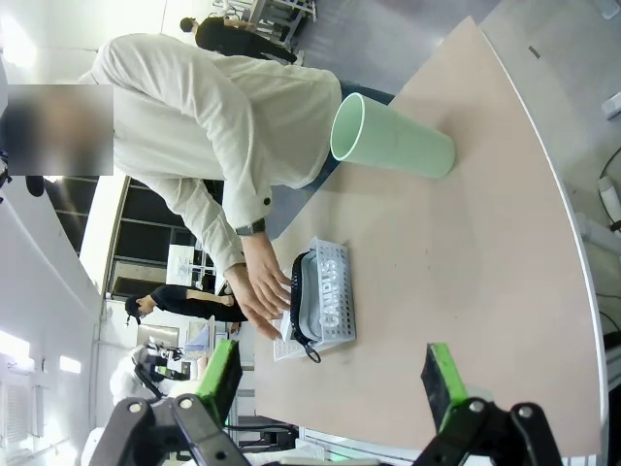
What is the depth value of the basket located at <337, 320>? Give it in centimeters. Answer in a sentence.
Relative to the camera, the basket located at <337, 320> sits at a depth of 58.5 cm.
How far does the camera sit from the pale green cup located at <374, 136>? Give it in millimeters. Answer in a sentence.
The depth of the pale green cup located at <374, 136> is 351 mm.
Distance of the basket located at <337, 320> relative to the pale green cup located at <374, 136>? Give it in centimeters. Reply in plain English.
Straight-line distance, the pale green cup located at <374, 136> to the basket located at <337, 320>: 33.6 cm.
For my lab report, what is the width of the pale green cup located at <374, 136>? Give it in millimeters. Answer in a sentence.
Side to side, the width of the pale green cup located at <374, 136> is about 63 mm.
